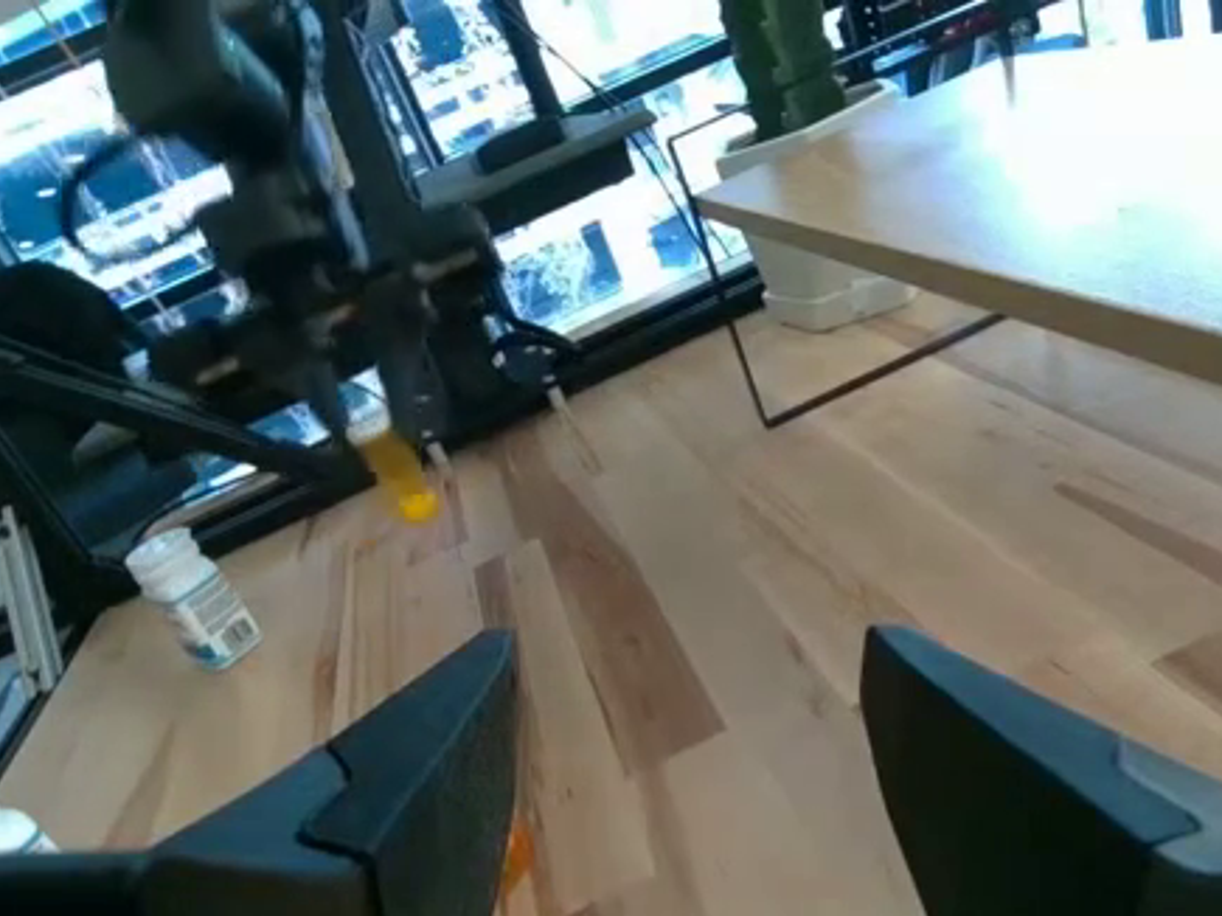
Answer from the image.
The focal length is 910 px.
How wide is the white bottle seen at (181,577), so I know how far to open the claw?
3.8 cm
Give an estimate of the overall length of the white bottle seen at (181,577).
8.9 cm
